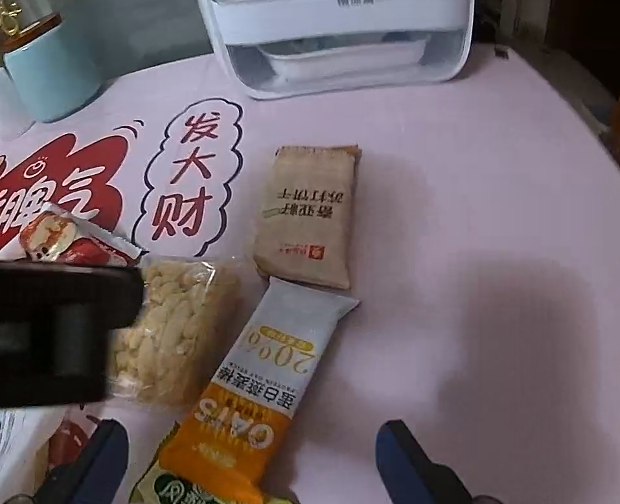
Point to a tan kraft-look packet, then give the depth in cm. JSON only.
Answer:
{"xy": [309, 217], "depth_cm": 25.3}

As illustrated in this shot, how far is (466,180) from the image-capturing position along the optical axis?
0.936ft

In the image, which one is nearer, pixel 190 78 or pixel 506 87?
pixel 506 87

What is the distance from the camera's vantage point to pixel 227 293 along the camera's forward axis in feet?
0.68

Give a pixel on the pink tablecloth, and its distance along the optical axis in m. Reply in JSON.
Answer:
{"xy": [477, 327], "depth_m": 0.212}

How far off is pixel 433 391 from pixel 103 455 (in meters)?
0.16

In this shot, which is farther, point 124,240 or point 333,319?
point 124,240

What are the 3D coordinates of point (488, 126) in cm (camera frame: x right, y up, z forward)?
(16.8, 12.1, 33.1)

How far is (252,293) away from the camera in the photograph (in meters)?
0.23

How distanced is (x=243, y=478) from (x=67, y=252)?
0.18 meters

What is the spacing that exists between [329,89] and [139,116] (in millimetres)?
204

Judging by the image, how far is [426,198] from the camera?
0.28 metres

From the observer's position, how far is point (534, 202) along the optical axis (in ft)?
0.89

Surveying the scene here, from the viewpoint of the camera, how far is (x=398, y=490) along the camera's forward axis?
0.09 meters

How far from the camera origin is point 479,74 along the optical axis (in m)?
0.40

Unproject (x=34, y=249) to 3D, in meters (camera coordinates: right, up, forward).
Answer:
(-0.180, 0.009, 0.217)

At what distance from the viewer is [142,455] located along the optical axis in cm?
17.7

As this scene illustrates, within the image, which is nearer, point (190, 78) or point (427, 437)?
point (427, 437)

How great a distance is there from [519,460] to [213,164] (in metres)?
0.30
